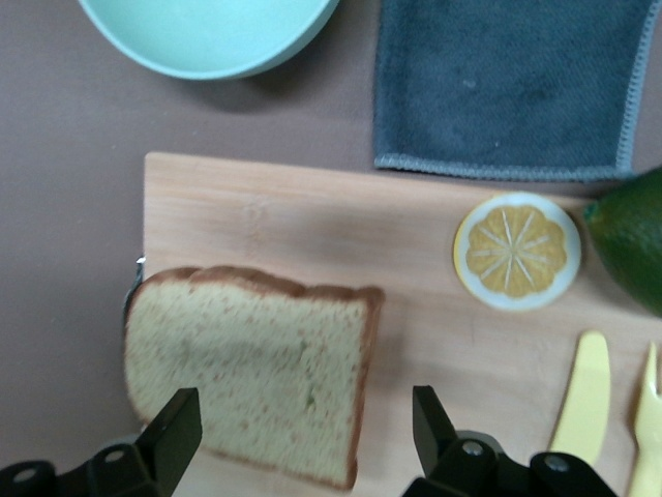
Input: To get the tool pointing straight at the wooden cutting board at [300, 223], which way do I go and by how much? Tell me briefly.
Output: That's 0.6 cm left and 6.8 cm up.
Input: State the up/down offset of the mint green bowl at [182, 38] from the gripper's pointing line in the gripper's frame. Tell me briefly.
Output: The mint green bowl is 16.2 cm up.
Input: How far off are the gripper fingertips from the slice at [274, 349]? Tell me briefly.
Output: My estimate: 5.6 cm.
Input: Work out how far left or right the mint green bowl is from the claw. Tell me briefly.
Output: Around 6.5 cm left.
